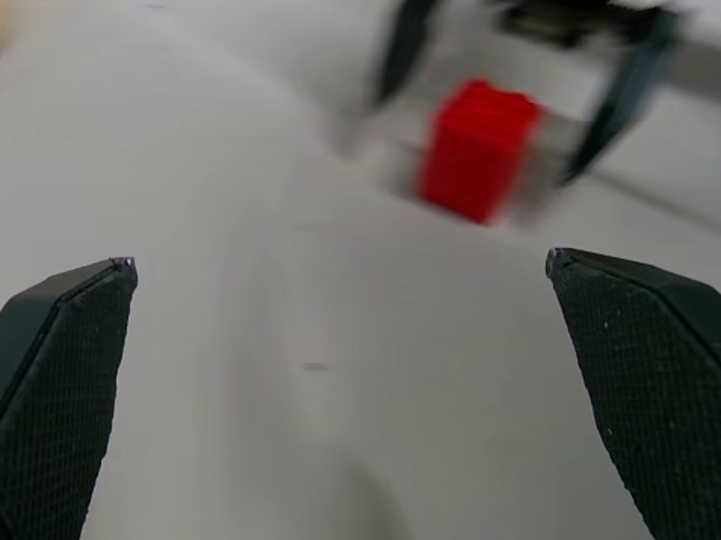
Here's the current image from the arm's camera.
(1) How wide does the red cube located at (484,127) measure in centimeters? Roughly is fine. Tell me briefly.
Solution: Measured across, the red cube located at (484,127) comes to 3 centimetres.
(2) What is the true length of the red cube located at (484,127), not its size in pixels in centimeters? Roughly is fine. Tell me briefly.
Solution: The length of the red cube located at (484,127) is about 5 centimetres.
